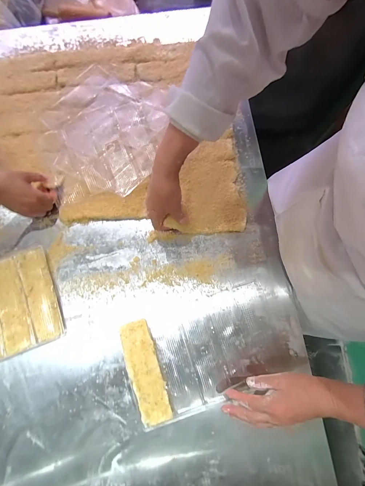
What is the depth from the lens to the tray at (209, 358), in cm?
46.2
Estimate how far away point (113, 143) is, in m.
0.531
